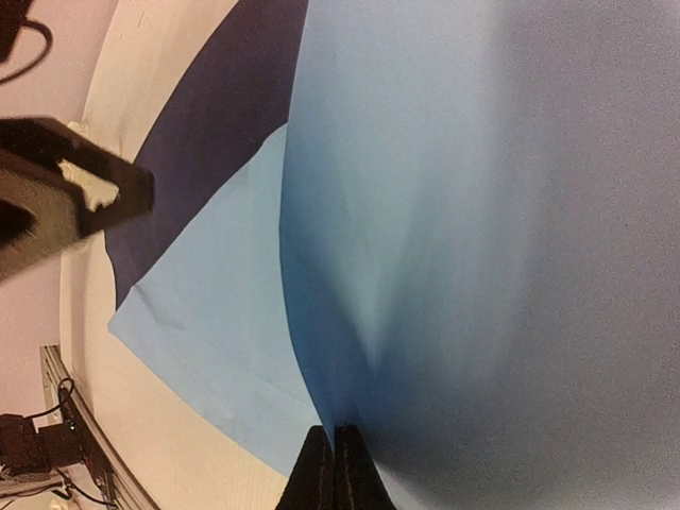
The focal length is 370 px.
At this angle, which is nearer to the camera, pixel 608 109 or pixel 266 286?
pixel 608 109

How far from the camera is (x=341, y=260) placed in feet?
0.528

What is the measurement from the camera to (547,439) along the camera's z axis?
0.349ft

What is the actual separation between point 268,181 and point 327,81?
6.1 cm

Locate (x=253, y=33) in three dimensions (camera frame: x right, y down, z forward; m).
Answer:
(-0.051, -0.144, 0.204)

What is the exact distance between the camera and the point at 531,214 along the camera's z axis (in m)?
0.116

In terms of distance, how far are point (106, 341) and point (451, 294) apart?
0.371m

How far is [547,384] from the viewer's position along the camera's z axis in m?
0.109

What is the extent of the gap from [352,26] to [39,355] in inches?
27.17

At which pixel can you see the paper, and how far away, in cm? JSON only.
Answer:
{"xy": [477, 213], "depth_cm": 12.7}

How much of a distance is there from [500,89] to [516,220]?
5.1cm

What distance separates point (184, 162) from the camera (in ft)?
0.803

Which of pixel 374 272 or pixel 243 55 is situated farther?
pixel 243 55

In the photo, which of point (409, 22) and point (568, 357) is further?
point (409, 22)

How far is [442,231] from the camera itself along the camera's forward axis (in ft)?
0.442

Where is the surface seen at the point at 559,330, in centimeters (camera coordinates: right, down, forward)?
(7.9, 2.6, 10.9)

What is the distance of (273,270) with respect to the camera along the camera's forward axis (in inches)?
7.31

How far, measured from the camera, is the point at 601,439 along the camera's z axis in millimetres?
95
